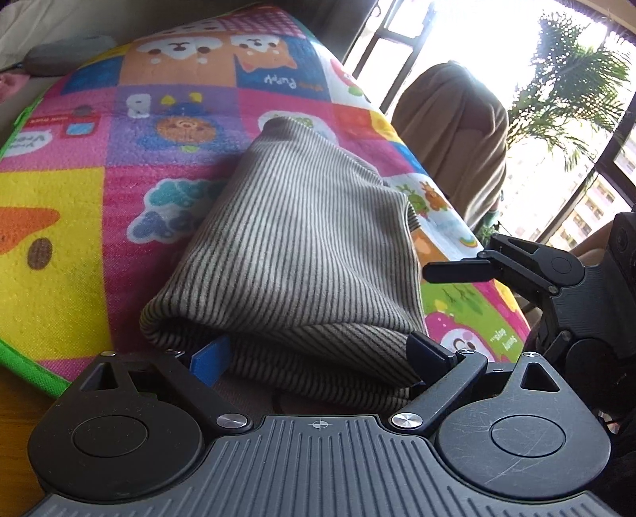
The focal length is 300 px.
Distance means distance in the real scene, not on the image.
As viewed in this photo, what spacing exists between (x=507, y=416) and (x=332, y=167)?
0.958 feet

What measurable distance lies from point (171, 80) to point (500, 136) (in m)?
1.139

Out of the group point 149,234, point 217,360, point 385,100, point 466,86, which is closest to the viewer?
point 217,360

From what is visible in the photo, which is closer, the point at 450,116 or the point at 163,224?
the point at 163,224

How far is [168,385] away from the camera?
0.075 m

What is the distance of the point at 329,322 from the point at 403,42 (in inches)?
128.10

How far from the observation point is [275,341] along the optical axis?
0.152 meters

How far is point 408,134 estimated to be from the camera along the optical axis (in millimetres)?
1107

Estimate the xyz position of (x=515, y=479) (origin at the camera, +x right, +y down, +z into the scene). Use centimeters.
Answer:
(3.7, 4.1, 3.6)

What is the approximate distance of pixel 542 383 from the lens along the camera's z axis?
2.72 inches

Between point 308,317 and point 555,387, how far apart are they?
117mm

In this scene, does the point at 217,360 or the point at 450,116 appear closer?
the point at 217,360

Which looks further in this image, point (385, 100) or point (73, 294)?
point (385, 100)

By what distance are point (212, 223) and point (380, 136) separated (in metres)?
0.483

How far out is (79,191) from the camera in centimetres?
19.1

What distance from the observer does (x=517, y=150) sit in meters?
1.585

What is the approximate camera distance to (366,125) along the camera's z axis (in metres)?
0.561

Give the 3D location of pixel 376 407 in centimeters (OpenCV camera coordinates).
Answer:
(3.3, 8.6, 16.1)

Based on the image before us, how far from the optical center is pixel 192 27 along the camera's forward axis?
0.453 metres

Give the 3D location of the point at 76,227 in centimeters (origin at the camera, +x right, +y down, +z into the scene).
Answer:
(-18.6, -2.8, 16.9)

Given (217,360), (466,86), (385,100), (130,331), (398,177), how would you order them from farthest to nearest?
1. (385,100)
2. (466,86)
3. (398,177)
4. (130,331)
5. (217,360)

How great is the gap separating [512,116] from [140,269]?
2.090 metres

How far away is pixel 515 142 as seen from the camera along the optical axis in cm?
147.2
